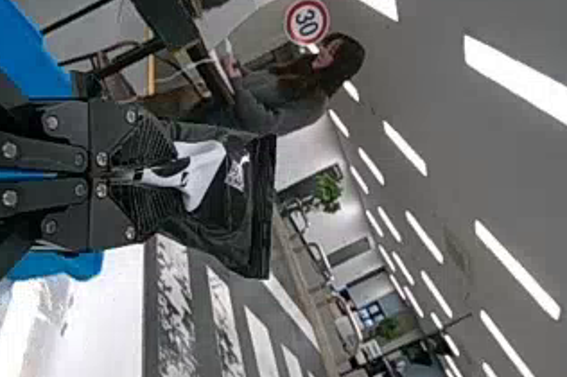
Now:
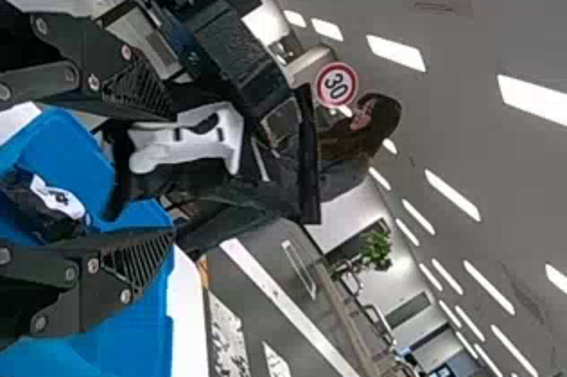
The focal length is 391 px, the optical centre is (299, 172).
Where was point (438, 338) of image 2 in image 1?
[373, 279]
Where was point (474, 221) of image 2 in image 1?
[421, 176]
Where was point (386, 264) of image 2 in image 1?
[335, 207]
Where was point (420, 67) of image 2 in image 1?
[393, 16]
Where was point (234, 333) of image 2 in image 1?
[178, 254]
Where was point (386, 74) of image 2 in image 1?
[360, 18]
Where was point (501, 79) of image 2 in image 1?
[467, 40]
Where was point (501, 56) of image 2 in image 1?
[471, 16]
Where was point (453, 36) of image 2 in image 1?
out of view
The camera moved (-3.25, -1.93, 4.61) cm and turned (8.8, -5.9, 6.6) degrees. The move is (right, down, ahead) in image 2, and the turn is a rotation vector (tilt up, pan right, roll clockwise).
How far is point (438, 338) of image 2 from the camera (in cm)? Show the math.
In image 1: (373, 279)
Lens distortion: small
Corrected for the turn = (373, 279) rotated by (-8.8, 5.9, -6.6) degrees = (438, 338)
Shift in x = 438 − 438 = 0 px, too small to triangulate
Estimated depth ≈ 831.0 cm
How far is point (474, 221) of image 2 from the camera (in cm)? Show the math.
In image 1: (421, 176)
Lens distortion: small
Corrected for the turn = (421, 176) rotated by (-8.8, 5.9, -6.6) degrees = (472, 221)
Shift in x = 472 − 474 = -2 px, too small to triangulate
Estimated depth ≈ 517.9 cm
